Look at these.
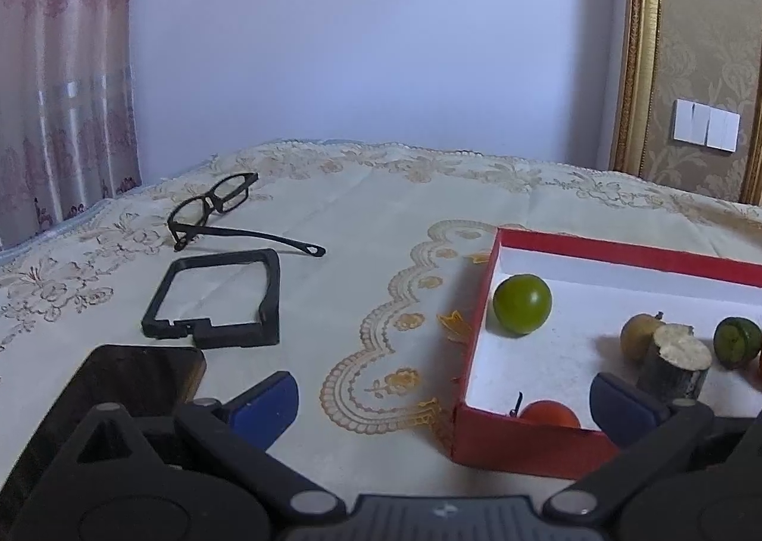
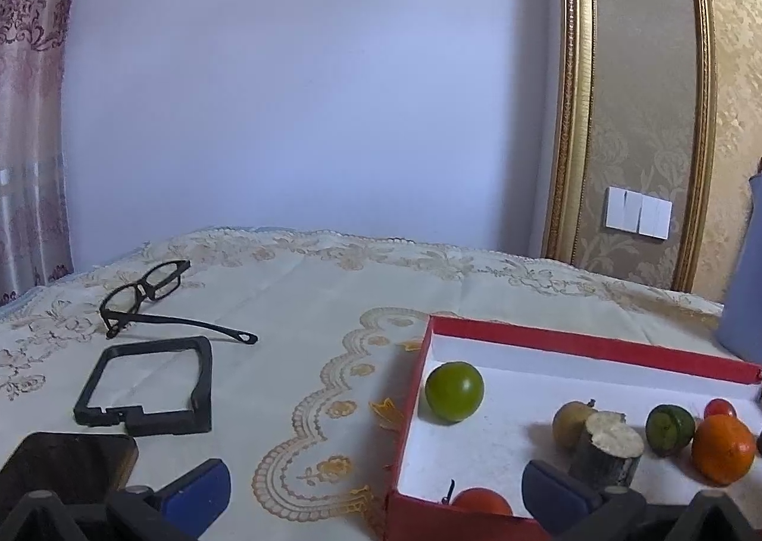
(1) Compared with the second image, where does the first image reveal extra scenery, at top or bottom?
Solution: bottom
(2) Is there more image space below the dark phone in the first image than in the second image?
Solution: yes
